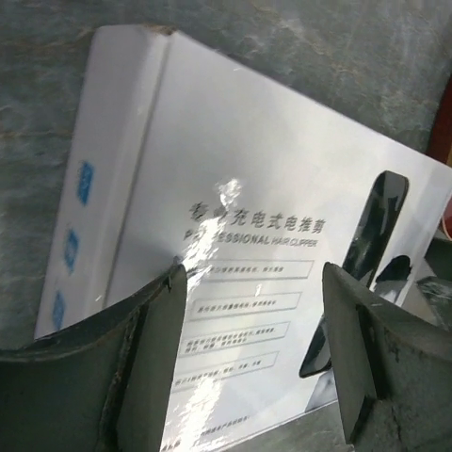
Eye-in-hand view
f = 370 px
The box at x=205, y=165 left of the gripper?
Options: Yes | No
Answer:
Yes
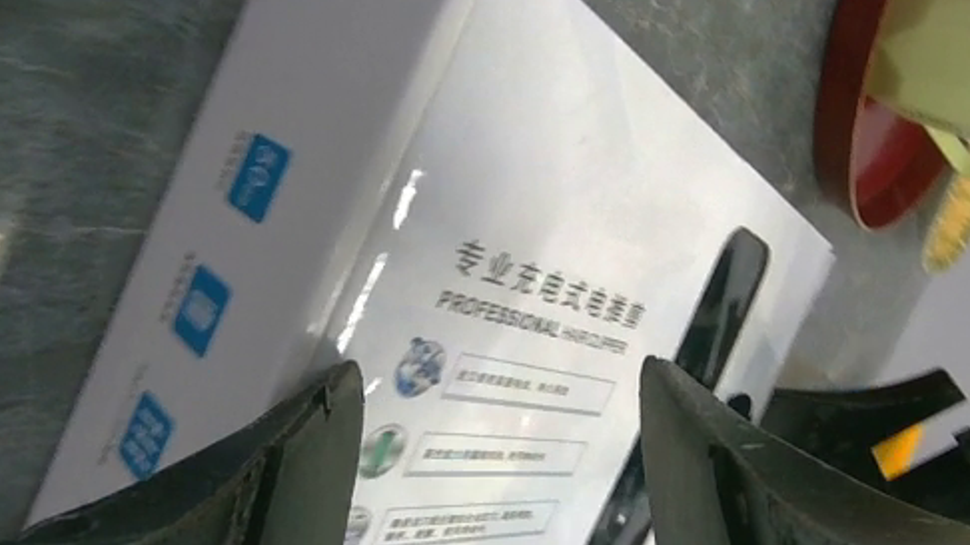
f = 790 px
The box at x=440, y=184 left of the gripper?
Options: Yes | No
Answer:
Yes
